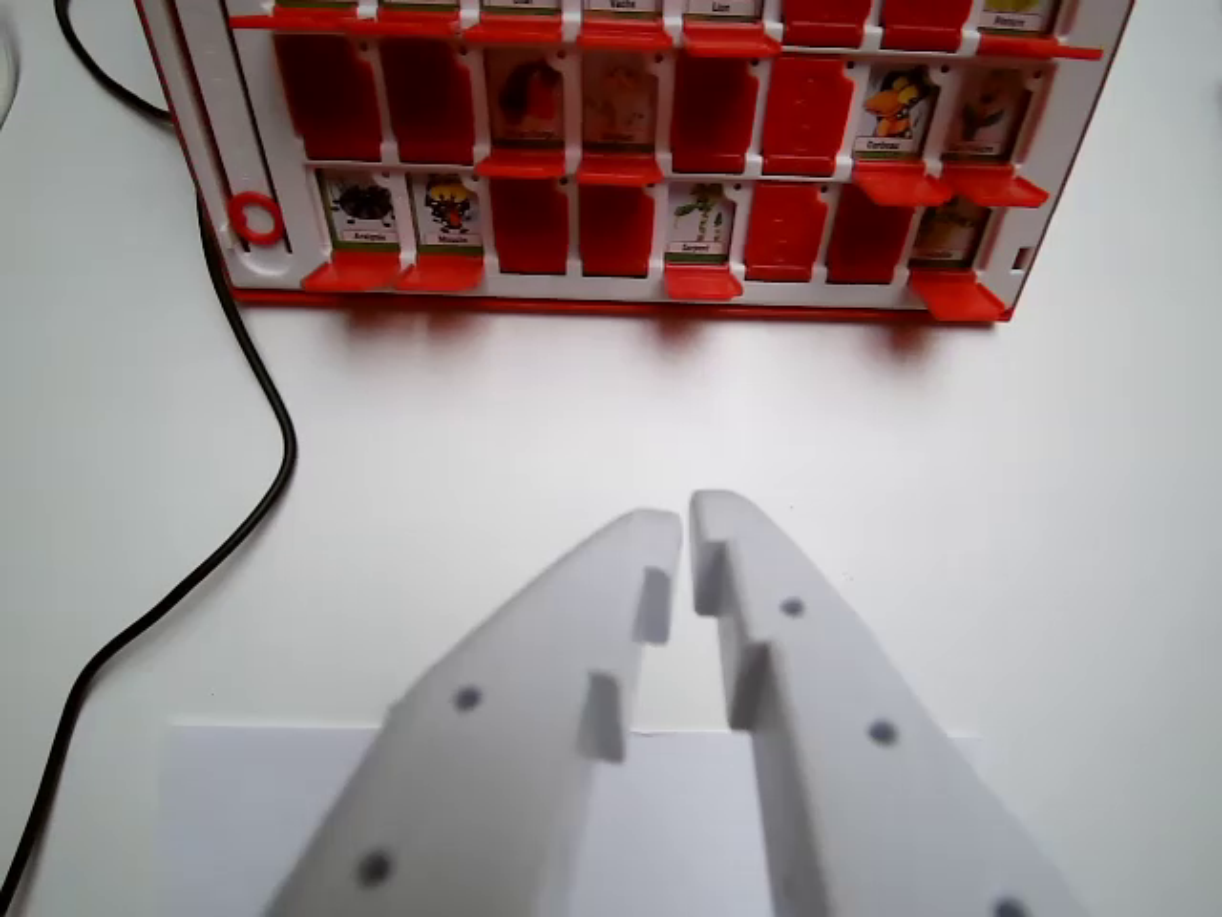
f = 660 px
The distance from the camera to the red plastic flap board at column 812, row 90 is 22 centimetres.
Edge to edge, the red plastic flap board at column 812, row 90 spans 3 centimetres.
